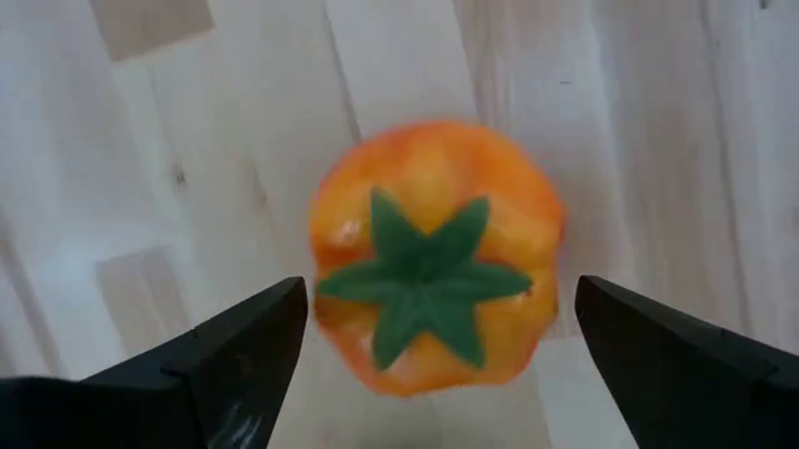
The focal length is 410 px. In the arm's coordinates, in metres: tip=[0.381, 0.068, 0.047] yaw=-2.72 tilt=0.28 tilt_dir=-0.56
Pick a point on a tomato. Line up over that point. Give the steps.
Tomato: at (430, 255)
Where the gripper would land: (443, 295)
Offset right in the picture ~ -0.003 m
Offset up in the picture ~ 0.013 m
Picture right, in the arm's axes = (cos(yaw), sin(yaw)) = (cos(-2.72), sin(-2.72)) = (-0.912, -0.409)
Picture up, in the arm's axes = (-sin(yaw), cos(yaw)) = (0.409, -0.912)
Move = offset right * picture right + offset up * picture up = -0.003 * (-0.912, -0.409) + 0.013 * (0.409, -0.912) = (0.008, -0.011) m
Goal = tip + move = (0.381, 0.068) + (0.008, -0.011) = (0.389, 0.057) m
Length of the move = sqrt(0.008**2 + (-0.011)**2) = 0.014 m
Already lined up (within 0.02 m)? 0.014 < 0.02, so yes
